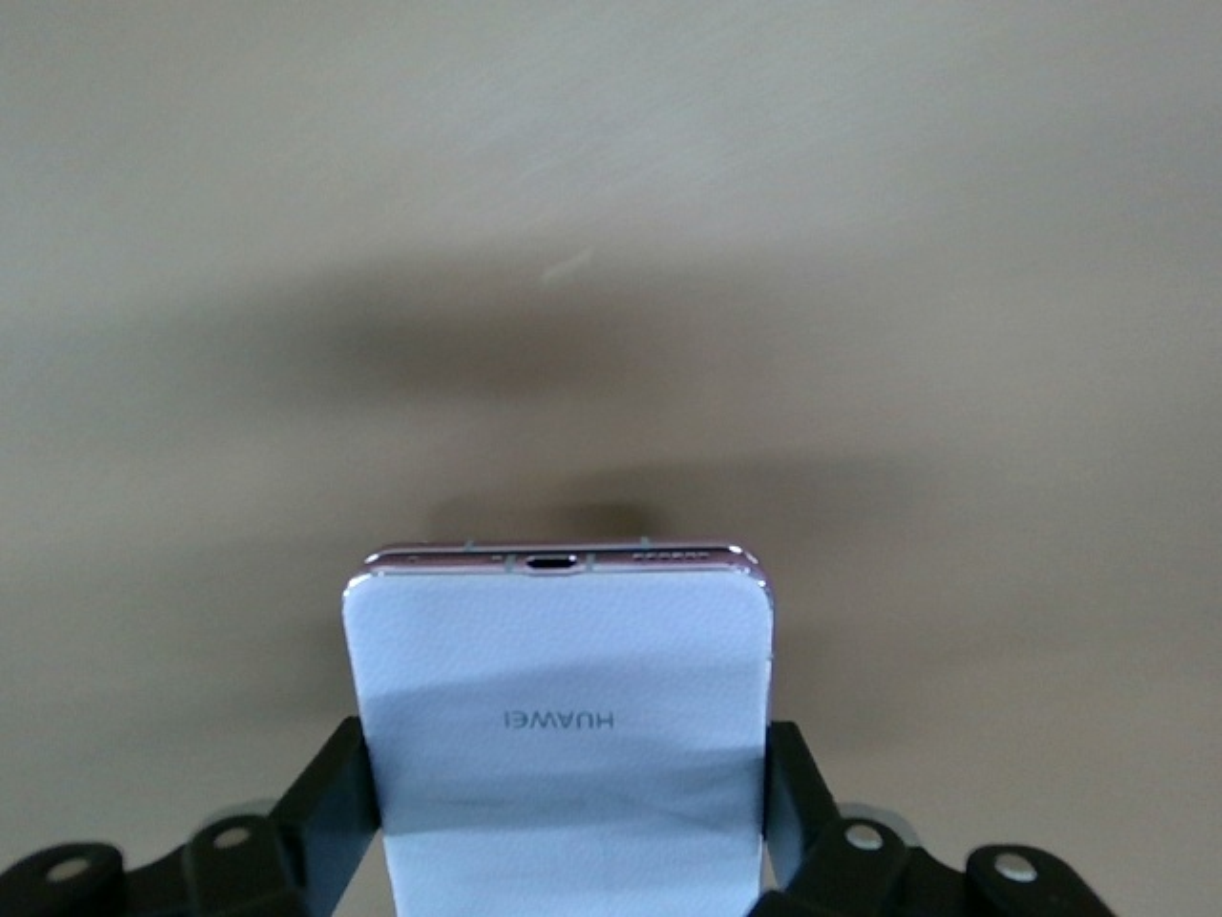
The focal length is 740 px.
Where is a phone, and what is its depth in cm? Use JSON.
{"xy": [562, 698], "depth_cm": 13.0}
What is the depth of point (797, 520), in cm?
18.8
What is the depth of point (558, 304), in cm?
17.0
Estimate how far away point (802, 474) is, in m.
0.185
